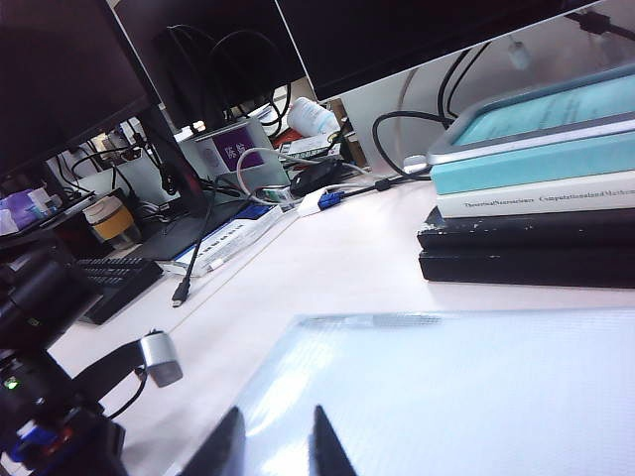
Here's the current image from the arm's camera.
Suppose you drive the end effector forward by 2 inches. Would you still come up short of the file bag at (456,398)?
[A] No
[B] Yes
[B]
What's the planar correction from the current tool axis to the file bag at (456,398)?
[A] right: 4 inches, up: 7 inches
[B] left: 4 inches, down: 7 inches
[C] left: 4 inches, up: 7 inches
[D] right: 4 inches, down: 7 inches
[D]
